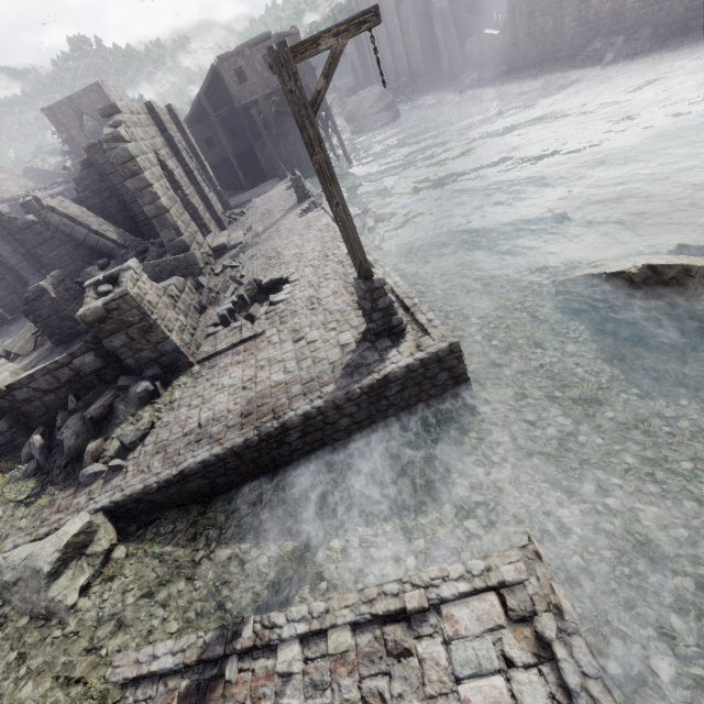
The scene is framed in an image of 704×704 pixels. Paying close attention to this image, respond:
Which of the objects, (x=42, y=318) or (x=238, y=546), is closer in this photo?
(x=238, y=546)

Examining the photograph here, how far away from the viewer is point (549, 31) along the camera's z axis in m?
28.0

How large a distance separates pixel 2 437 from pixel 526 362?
1286cm

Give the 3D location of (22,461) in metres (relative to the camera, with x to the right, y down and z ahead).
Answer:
(-7.91, 2.63, 8.45)

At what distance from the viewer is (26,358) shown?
1345 centimetres

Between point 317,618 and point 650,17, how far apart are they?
115ft

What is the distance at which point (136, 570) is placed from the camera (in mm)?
5734

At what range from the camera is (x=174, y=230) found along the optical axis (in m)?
13.6

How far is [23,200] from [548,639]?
102 feet

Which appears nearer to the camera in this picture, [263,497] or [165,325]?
[263,497]

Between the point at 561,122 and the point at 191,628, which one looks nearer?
the point at 191,628

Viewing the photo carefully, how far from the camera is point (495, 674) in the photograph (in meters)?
3.43

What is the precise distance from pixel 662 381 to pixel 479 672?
234 inches

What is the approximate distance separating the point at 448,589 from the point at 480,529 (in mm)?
1587

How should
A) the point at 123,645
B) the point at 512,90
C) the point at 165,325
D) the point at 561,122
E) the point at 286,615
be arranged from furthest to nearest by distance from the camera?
the point at 512,90
the point at 561,122
the point at 165,325
the point at 123,645
the point at 286,615

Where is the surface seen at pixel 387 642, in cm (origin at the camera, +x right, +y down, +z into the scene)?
(40, 324, 392)

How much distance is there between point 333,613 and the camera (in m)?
4.23

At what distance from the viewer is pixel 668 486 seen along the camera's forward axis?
512 cm

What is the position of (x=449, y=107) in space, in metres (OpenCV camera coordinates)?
(9.68, -24.34, 35.00)

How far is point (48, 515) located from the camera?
22.3ft

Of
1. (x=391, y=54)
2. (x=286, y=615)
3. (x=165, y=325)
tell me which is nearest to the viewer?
(x=286, y=615)

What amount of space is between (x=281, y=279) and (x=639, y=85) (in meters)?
23.2

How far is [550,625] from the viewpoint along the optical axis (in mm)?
3438
